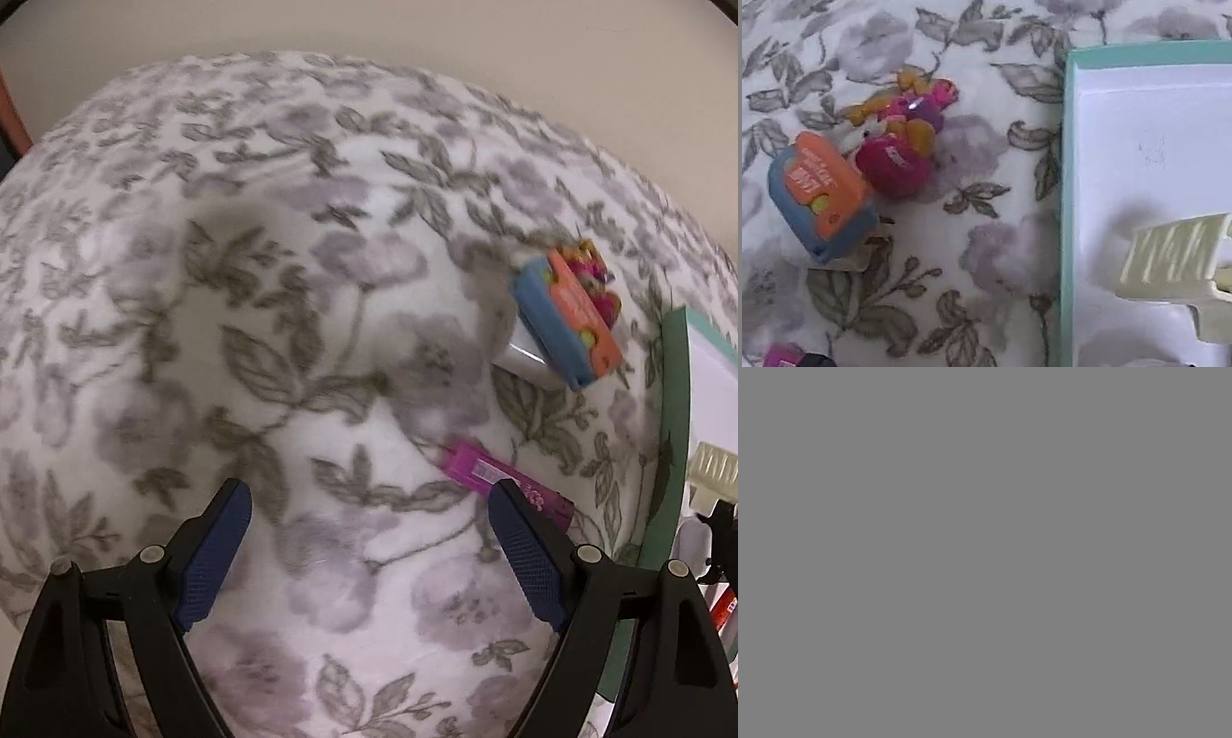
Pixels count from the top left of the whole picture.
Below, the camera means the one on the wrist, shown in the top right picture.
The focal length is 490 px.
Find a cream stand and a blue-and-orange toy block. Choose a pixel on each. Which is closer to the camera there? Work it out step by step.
Cream stand: at (1186, 264), depth ≈ 16.1 cm
Blue-and-orange toy block: at (823, 200), depth ≈ 20.9 cm
Compare the depths: 16.1 < 20.9
Closer: cream stand
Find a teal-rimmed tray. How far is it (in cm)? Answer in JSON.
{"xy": [1150, 146], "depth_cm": 24.3}
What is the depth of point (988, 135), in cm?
26.8
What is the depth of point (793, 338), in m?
0.23
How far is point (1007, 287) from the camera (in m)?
0.22
